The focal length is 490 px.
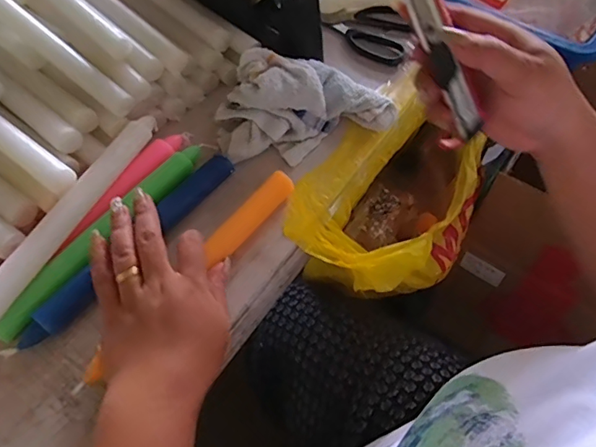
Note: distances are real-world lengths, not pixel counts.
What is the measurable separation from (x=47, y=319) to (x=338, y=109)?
0.977 feet

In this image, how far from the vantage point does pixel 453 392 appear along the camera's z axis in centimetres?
29.0

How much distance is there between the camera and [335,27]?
1.840 ft

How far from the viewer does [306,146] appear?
1.537 ft

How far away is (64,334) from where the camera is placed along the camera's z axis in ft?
1.29

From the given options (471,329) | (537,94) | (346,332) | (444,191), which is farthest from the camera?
(471,329)

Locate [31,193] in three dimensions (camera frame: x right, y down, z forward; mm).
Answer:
(-212, -26, 417)

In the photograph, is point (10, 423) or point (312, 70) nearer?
point (10, 423)

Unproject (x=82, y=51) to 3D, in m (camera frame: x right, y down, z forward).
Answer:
(-0.204, -0.166, 0.481)

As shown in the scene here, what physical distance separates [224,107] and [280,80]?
0.07 metres

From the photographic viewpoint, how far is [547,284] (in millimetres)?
605

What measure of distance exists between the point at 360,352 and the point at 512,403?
0.958 feet

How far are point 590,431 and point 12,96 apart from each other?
0.50 m

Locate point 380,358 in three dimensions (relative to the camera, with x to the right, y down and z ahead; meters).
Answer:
(0.088, 0.141, 0.525)

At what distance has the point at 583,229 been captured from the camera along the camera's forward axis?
36.9 centimetres

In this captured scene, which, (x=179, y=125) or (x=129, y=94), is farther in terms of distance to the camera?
(x=179, y=125)

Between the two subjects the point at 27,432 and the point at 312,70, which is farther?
the point at 312,70

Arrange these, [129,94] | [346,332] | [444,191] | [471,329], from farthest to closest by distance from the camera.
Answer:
1. [471,329]
2. [444,191]
3. [346,332]
4. [129,94]

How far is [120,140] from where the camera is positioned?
430mm

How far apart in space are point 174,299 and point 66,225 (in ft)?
0.42

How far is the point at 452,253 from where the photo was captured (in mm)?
568

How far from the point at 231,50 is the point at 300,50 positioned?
73 millimetres

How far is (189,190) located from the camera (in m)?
0.44
